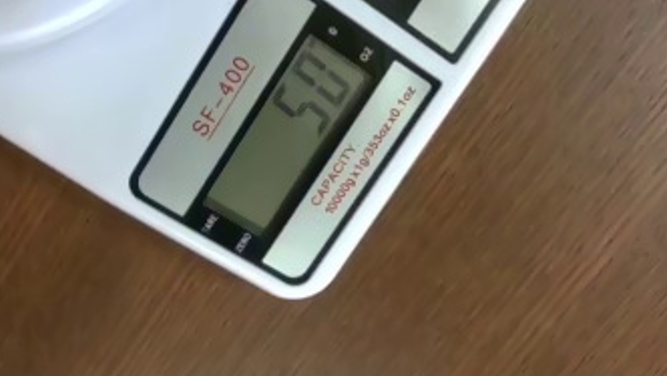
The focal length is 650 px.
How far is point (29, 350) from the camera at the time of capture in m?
0.198

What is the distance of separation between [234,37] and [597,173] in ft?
0.373

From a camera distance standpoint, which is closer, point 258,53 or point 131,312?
point 258,53

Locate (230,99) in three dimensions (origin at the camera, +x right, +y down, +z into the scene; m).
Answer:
(-0.027, -0.023, 0.167)

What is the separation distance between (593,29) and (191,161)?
0.119m

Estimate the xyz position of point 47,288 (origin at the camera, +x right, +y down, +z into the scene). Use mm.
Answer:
(-88, 31, 195)

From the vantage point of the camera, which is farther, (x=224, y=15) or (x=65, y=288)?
(x=65, y=288)

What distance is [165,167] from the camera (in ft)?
0.554

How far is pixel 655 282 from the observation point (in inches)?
8.07

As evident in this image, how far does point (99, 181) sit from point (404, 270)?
9.3 centimetres

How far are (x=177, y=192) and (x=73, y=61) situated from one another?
4.2cm

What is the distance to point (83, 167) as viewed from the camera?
16.6 centimetres

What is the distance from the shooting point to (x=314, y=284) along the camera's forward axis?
0.598 feet

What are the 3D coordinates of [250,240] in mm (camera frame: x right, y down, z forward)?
(-23, 14, 177)

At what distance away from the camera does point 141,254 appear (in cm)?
19.5

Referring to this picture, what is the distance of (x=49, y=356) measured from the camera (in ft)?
0.652

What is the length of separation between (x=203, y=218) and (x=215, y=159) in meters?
0.016

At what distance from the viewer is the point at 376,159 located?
177 mm

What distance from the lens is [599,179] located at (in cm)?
19.8

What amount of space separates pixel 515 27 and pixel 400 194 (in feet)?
0.188
